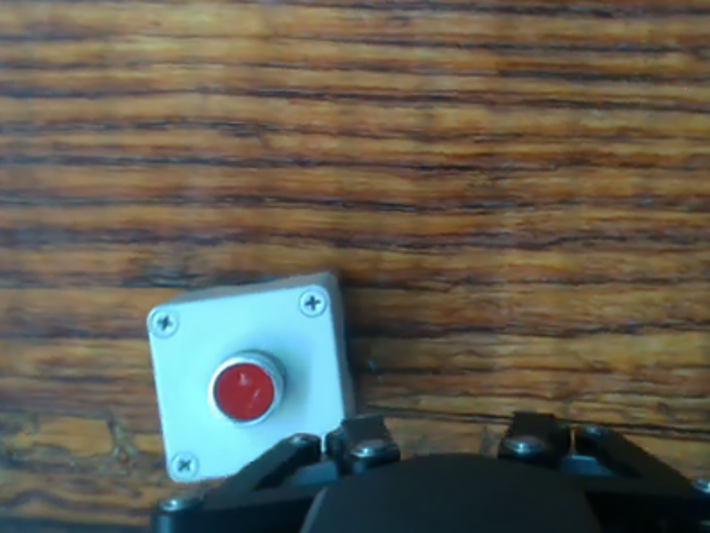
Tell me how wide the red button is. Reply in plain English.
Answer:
I'd say 0.022 m.
